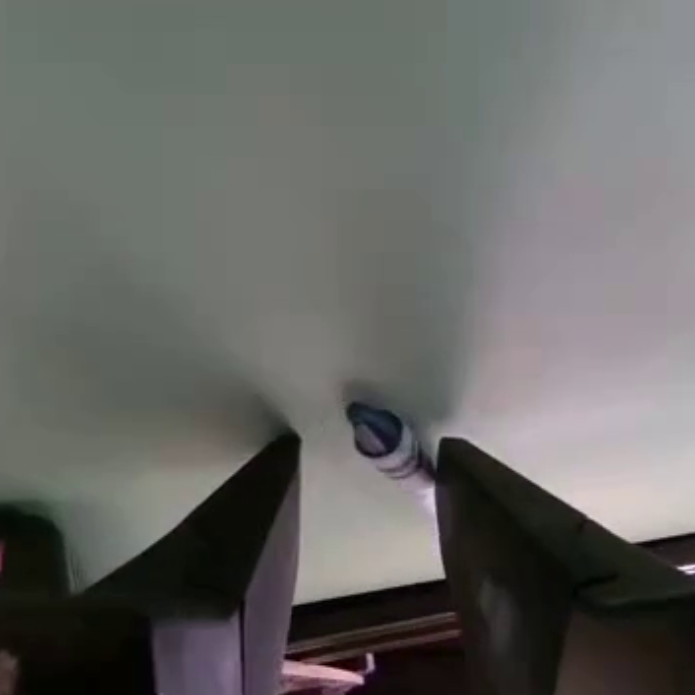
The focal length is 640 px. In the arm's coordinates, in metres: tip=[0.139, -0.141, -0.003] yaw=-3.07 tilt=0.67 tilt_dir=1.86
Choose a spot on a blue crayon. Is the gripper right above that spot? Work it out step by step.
Blue crayon: at (382, 438)
Where the gripper would land: (351, 447)
Offset right in the image ~ 0.004 m
Offset up in the image ~ 0.010 m
Image right, in the arm's axes = (cos(yaw), sin(yaw)) = (cos(-3.07), sin(-3.07)) = (-0.997, -0.072)
Image up, in the arm's axes = (-sin(yaw), cos(yaw)) = (0.072, -0.997)
Move = offset right * image right + offset up * image up = 0.004 * (-0.997, -0.072) + 0.010 * (0.072, -0.997) = (-0.003, -0.010) m
Target = tip + move = (0.139, -0.141) + (-0.003, -0.010) = (0.136, -0.151) m
Length of the move = sqrt((-0.003)**2 + (-0.010)**2) = 0.010 m
Lined up (within 0.02 m)? 0.010 < 0.02, so yes
